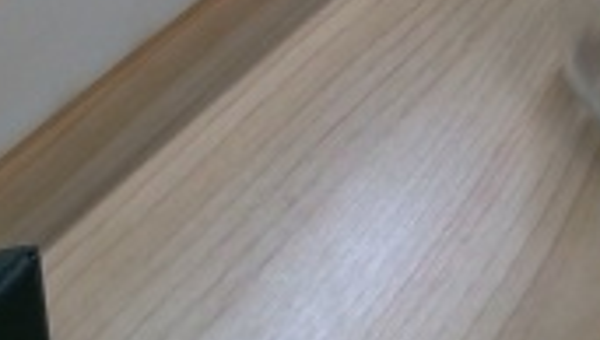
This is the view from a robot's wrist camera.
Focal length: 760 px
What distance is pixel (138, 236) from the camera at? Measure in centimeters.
Looks like 17.1 cm.
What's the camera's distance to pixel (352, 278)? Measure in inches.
6.3 in, roughly.
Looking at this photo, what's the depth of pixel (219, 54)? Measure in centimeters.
I'd say 20.4 cm.
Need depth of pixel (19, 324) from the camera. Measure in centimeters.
8.6 cm or so.
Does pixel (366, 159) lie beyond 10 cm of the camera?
Yes.
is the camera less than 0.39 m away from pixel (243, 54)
Yes.
